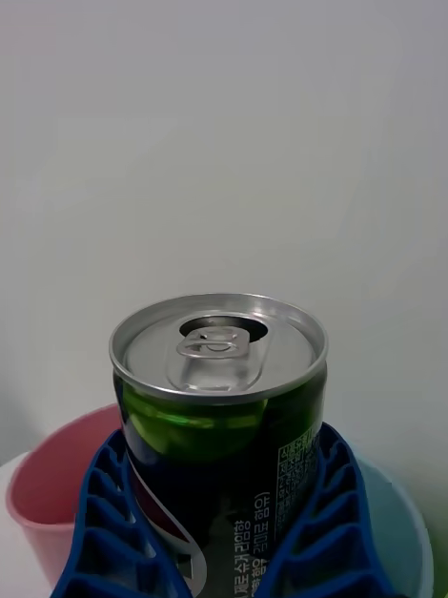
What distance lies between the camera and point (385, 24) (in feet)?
0.59

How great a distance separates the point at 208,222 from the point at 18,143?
29.0 centimetres

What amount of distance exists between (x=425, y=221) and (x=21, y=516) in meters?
0.34

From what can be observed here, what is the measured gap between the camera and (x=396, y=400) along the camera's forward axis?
23.9 centimetres

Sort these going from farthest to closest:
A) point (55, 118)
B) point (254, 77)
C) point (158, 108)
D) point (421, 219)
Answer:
1. point (55, 118)
2. point (158, 108)
3. point (254, 77)
4. point (421, 219)

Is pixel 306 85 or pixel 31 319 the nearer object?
pixel 306 85

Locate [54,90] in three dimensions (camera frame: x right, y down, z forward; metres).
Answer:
(-0.162, -0.199, 0.354)

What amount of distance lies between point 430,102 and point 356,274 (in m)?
0.10

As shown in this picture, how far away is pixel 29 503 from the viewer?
311 millimetres

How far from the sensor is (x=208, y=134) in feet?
0.86

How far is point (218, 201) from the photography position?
10.81 inches

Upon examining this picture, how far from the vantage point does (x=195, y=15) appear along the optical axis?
0.790 feet

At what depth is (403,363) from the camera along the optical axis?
8.96 inches

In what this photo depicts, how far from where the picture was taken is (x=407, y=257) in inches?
8.14

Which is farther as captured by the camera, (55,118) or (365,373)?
(55,118)

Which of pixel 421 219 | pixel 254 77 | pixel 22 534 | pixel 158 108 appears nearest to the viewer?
pixel 421 219

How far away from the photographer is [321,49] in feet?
0.66

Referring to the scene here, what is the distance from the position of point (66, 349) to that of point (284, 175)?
41.7 centimetres

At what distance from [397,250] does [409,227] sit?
0.01 m

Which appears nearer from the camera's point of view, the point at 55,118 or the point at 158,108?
the point at 158,108

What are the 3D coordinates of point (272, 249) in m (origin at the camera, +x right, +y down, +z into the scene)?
(0.033, -0.034, 0.259)

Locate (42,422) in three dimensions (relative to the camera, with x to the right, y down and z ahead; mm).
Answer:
(-340, 231, 692)

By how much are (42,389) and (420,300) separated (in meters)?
0.62
